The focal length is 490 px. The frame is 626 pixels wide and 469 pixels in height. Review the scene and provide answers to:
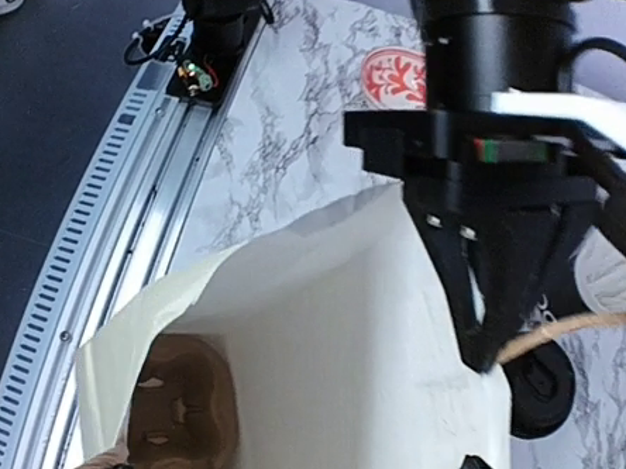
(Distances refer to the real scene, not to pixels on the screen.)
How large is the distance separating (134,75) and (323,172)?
266mm

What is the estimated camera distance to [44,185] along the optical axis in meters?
0.474

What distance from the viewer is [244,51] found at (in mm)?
595

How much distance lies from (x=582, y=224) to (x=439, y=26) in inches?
3.26

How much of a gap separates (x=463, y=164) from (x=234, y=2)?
440mm

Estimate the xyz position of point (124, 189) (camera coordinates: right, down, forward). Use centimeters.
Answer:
(-19.8, -4.8, 48.7)

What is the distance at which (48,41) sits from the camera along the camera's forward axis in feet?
1.834

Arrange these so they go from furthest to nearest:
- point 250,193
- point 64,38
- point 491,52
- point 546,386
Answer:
point 64,38, point 250,193, point 546,386, point 491,52

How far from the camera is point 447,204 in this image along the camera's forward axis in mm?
132

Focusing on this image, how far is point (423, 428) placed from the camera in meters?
0.203

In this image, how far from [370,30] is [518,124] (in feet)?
1.915

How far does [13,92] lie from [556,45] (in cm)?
60.6

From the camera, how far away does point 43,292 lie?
1.400 feet

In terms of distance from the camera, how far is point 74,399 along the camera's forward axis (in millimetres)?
390

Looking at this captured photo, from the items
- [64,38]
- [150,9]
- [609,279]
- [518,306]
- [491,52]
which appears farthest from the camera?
[150,9]

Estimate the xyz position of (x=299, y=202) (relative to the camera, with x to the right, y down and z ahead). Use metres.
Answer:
(-0.014, -0.034, 0.514)

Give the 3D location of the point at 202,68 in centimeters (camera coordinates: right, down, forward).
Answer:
(-13.0, -19.8, 54.4)

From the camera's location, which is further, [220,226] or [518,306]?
[220,226]

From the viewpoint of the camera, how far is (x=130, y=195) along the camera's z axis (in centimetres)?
48.5

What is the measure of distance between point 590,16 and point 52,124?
777 millimetres

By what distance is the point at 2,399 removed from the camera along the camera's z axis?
14.78 inches

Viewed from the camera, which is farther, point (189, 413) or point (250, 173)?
point (250, 173)

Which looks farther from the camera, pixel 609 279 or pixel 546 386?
pixel 609 279
